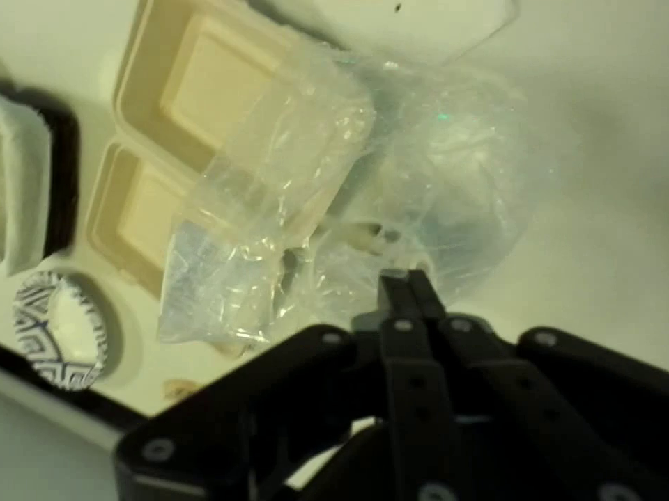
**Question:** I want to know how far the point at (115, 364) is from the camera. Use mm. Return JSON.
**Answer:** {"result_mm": 638}

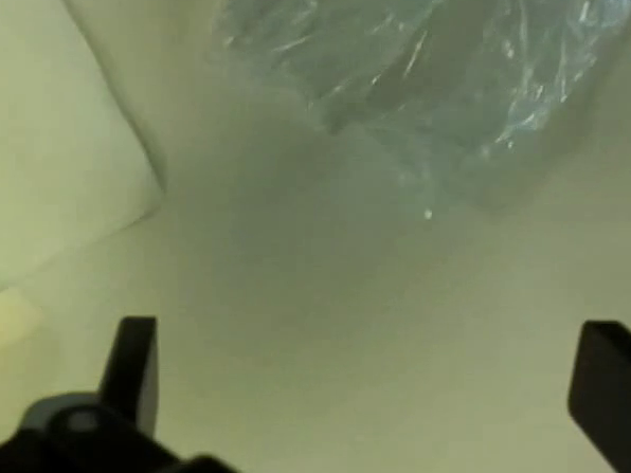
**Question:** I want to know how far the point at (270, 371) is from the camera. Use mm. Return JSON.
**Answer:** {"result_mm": 376}

